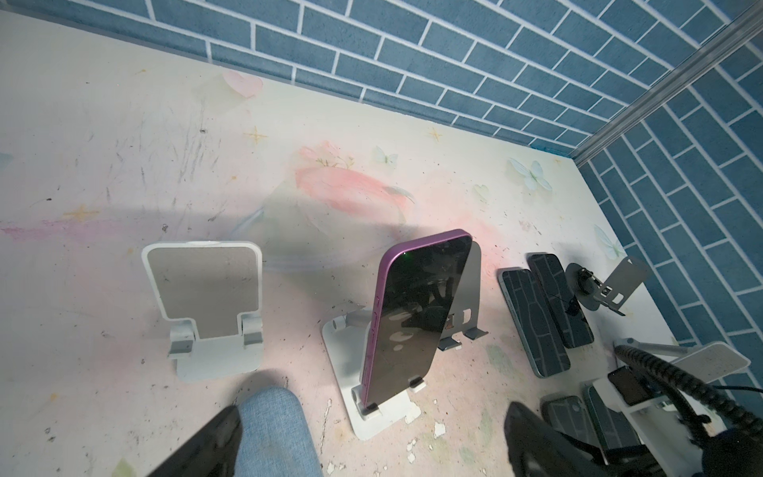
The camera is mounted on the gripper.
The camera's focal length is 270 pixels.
Compared with panning left, does panning the camera right carry more or less chance of the empty white stand at pixel x=204, y=284 blocking the middle of the view?
1. more
2. less
2
If the empty white stand at pixel x=204, y=284 is the target, which direction of camera turn would correct the aim, right or left?
1. left
2. right
1
